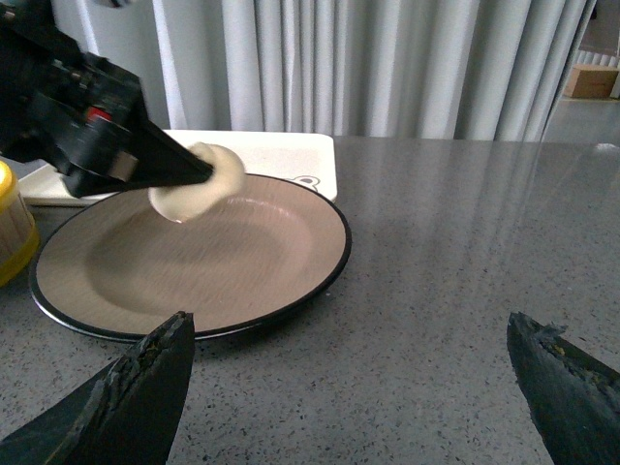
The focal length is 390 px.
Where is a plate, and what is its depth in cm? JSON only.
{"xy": [119, 268], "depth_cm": 28.8}
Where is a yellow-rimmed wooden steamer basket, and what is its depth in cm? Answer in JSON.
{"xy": [17, 230], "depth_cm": 32.5}
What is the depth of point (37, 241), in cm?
35.8
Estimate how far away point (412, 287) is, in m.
0.319
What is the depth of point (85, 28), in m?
0.604
